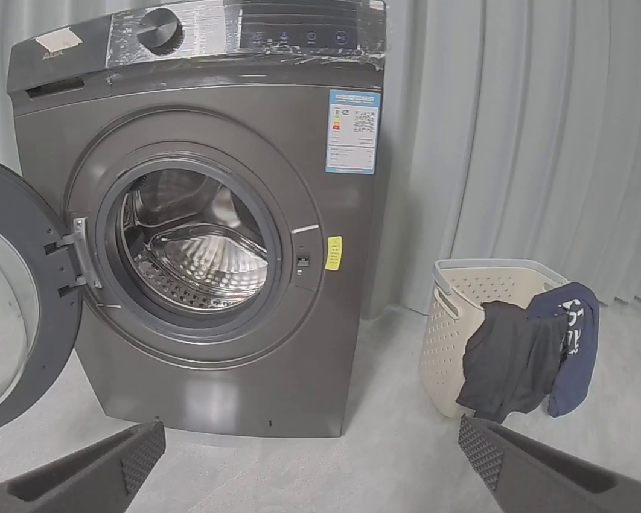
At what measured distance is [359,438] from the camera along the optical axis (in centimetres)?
68.0

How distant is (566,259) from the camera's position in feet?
3.622

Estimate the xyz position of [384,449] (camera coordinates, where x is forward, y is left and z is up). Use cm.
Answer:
(65.2, -15.2, -44.7)

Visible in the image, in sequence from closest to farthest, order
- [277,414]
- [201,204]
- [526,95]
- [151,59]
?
[151,59] → [277,414] → [201,204] → [526,95]

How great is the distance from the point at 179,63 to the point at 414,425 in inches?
34.63

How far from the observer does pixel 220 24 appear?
33.5cm

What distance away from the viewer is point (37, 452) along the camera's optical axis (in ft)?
1.647

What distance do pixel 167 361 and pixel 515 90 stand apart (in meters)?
1.212

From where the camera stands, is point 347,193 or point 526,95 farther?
point 526,95

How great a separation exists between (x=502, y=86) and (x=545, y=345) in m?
0.795

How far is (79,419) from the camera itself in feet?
2.045

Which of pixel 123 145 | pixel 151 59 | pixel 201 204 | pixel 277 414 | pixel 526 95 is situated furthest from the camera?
pixel 526 95

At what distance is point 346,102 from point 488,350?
0.518 m

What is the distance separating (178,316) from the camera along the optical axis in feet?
1.815

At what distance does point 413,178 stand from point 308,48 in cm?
76.4

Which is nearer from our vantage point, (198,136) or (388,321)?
(198,136)

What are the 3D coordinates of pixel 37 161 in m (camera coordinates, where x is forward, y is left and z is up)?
(0.388, 0.458, 0.160)

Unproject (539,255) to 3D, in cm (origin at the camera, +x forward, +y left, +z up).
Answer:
(116.1, -91.4, 1.0)

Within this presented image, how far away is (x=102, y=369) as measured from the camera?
56.0 centimetres

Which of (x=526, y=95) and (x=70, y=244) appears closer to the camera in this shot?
(x=70, y=244)

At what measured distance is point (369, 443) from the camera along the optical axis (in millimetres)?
668

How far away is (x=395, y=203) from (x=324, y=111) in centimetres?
65.1

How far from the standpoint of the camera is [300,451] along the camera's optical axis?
2.101 feet
